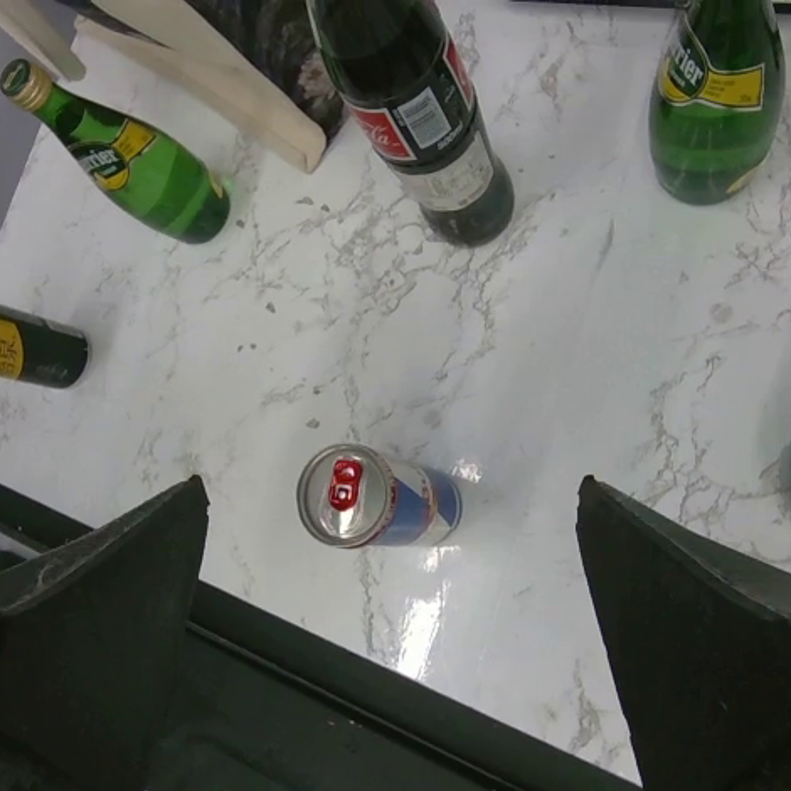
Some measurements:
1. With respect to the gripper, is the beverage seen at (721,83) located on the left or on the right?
Right
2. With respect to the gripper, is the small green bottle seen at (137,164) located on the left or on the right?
Left
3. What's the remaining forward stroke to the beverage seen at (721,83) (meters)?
Roughly 0.239 meters
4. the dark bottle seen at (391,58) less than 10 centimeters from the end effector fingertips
No
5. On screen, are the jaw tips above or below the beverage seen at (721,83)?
Below
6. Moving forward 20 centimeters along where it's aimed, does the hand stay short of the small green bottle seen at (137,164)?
Yes
